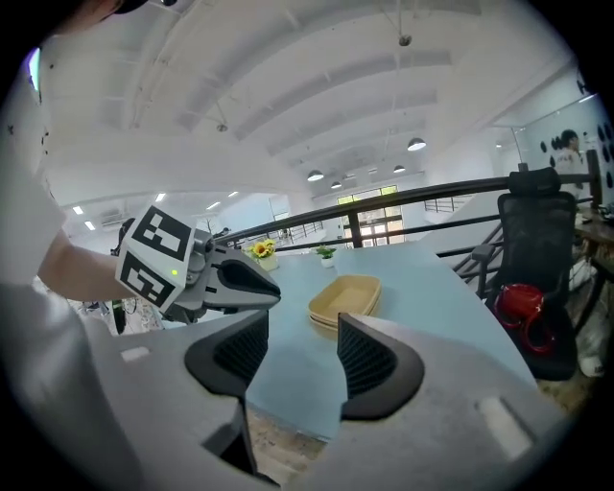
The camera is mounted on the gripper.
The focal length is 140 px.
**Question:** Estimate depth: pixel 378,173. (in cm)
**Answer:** Roughly 551.3 cm.

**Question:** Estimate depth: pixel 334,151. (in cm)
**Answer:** Roughly 475.7 cm.

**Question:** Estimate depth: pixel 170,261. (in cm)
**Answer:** Roughly 9.8 cm.

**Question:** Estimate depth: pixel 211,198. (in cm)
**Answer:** Roughly 489.5 cm.

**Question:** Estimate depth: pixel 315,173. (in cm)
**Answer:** Roughly 424.2 cm.

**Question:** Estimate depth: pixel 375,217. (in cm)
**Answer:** Roughly 557.9 cm.

